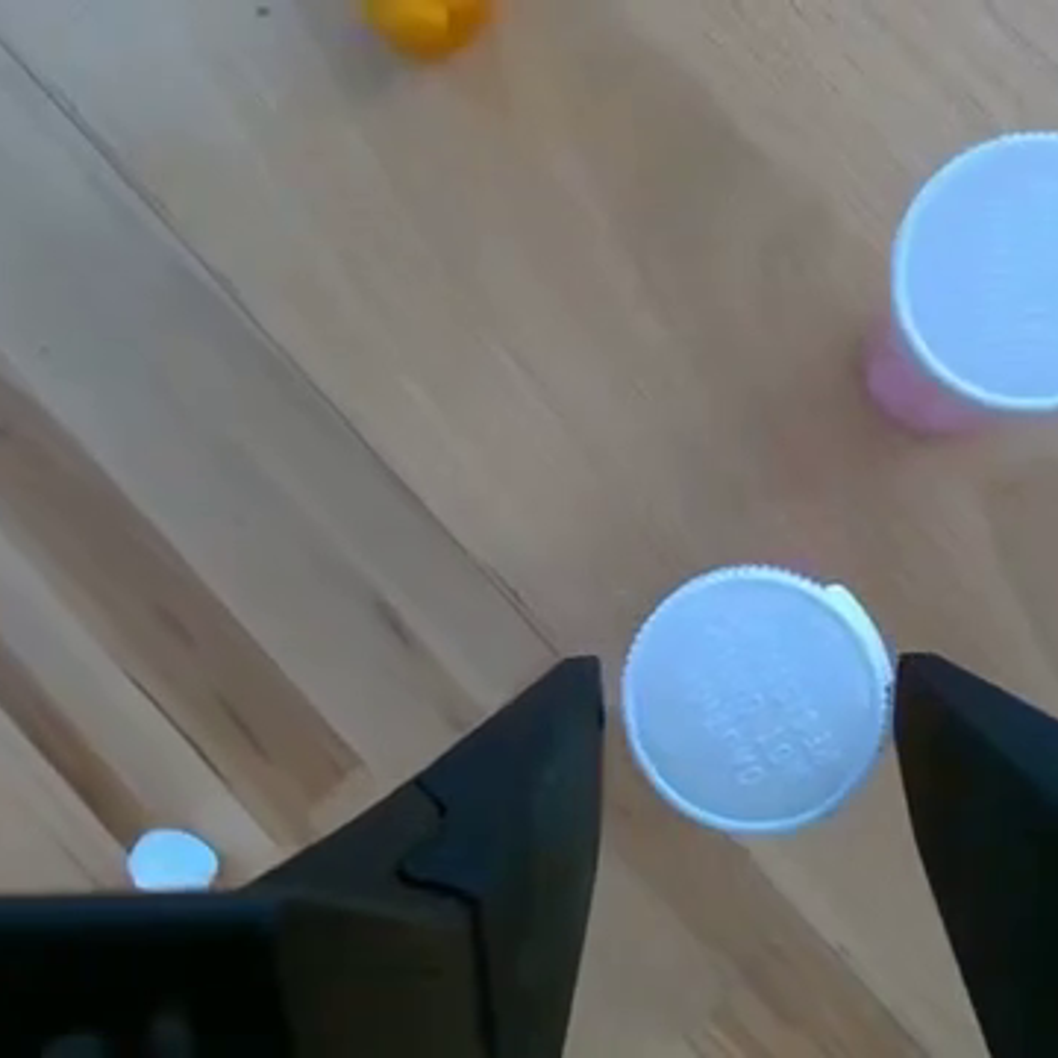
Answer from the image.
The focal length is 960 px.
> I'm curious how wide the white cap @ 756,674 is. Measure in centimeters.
2.5 centimeters
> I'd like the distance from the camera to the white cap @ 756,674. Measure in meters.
0.092 meters
